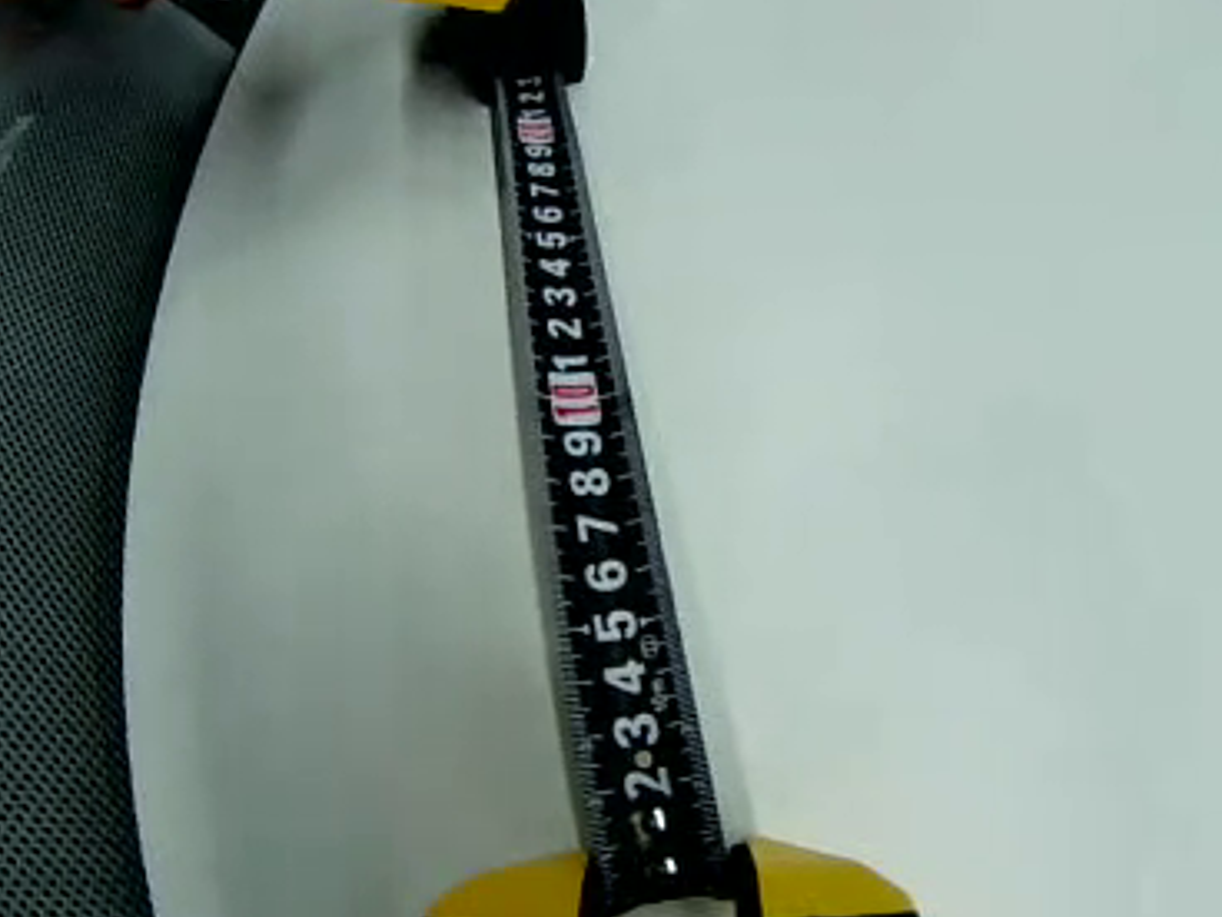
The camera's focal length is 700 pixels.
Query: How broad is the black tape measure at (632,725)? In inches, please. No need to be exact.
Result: Roughly 1 inch.
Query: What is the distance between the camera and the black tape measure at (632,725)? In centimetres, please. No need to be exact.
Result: Roughly 12 centimetres.
